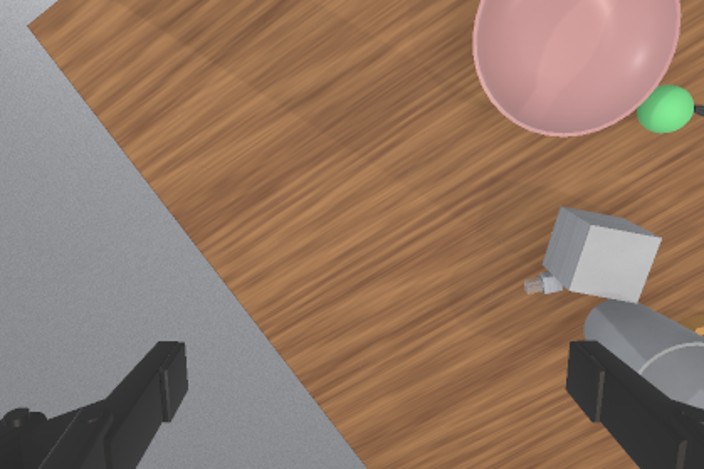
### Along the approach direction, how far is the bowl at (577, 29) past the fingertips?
31.1 centimetres

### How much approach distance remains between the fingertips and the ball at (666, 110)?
28.0 centimetres

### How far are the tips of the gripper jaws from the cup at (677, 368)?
43.9 centimetres

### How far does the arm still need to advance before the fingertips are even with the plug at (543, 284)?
31.8 centimetres

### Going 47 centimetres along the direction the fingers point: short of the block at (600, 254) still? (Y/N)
N

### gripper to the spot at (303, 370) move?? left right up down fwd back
left by 4.7 centimetres, then down by 19.6 centimetres, then forward by 34.1 centimetres

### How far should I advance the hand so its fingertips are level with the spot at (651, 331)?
25.2 centimetres

